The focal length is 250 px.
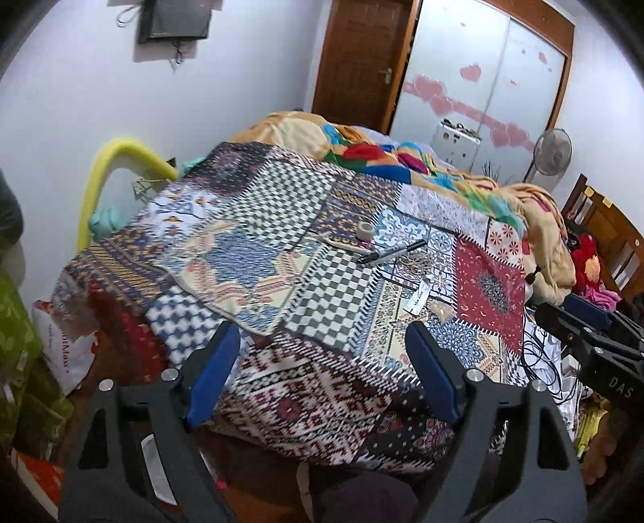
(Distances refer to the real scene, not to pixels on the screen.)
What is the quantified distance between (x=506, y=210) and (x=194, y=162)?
1064mm

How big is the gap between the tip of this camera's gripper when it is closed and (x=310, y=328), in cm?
21.6

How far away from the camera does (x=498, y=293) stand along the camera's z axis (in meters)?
0.471

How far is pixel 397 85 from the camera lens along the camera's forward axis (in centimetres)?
165.3

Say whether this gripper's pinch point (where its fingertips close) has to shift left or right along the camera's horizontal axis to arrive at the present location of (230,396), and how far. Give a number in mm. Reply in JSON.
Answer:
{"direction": "left", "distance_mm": 121}

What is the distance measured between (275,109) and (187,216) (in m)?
2.012

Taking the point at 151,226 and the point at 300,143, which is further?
the point at 300,143

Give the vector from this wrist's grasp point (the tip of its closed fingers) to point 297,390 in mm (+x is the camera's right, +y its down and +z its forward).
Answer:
(-33, 142, 169)

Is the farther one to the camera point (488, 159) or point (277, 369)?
point (488, 159)

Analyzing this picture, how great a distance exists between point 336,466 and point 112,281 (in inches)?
17.93

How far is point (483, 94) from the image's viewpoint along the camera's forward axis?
1430mm

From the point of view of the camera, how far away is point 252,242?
1.483 feet

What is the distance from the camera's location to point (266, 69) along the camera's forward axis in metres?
1.516

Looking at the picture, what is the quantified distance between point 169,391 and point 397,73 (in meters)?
2.310

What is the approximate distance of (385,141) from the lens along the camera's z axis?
44.33 inches

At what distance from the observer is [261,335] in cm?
31.8

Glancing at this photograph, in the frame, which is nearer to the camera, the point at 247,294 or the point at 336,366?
the point at 336,366

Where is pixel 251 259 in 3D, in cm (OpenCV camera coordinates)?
(-12.4, 0.0, 42.2)

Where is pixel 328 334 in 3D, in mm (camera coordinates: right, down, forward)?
(8, 104, 335)

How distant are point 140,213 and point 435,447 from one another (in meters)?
0.729

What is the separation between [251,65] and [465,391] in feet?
6.600

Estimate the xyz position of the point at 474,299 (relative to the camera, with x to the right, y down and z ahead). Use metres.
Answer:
(0.308, 0.080, 0.428)

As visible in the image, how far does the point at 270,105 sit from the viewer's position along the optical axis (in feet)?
6.098

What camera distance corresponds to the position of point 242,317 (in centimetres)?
33.3

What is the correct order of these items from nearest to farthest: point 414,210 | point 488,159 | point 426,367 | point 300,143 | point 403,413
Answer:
point 426,367 → point 403,413 → point 414,210 → point 300,143 → point 488,159

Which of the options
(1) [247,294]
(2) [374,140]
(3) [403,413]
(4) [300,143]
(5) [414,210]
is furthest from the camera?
(2) [374,140]

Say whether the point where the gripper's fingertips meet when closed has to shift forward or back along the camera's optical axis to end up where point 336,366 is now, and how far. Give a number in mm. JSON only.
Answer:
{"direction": "forward", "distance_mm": 172}
